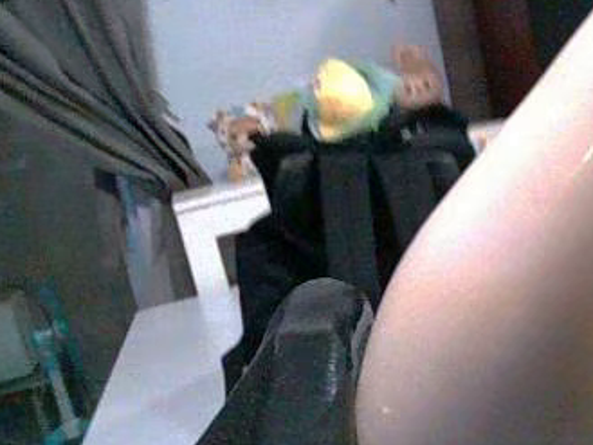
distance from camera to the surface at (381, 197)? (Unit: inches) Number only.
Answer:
24.3
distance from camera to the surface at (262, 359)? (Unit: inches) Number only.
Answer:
2.8
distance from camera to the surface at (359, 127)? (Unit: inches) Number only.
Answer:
25.2
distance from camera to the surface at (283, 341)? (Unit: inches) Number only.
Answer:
2.8
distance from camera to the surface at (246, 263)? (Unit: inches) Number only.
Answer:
29.3
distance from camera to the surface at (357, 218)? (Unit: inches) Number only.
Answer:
23.9
